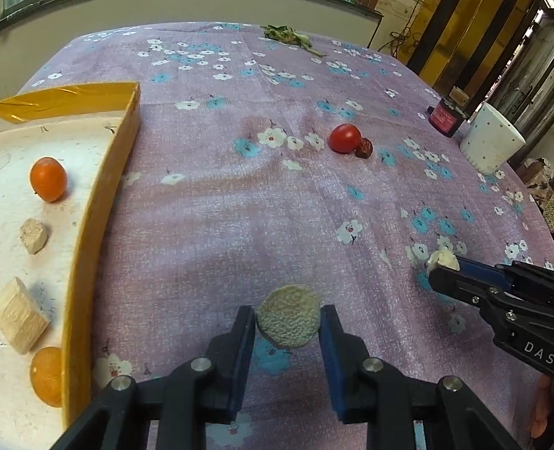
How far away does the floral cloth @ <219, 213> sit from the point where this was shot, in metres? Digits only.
0.189

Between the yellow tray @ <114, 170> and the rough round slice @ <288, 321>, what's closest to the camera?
rough round slice

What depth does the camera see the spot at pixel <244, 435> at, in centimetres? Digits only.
10.9

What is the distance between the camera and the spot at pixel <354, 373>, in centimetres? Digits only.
7.2

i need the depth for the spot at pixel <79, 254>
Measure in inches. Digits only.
4.3

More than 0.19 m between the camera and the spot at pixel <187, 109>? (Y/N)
Y

